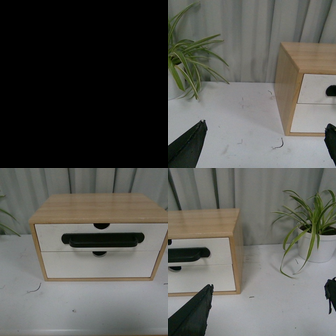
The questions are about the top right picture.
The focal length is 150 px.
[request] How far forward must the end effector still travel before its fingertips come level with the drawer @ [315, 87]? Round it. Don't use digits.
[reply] twenty-two centimetres
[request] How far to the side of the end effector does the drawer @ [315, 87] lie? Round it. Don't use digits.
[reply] right: fourteen centimetres
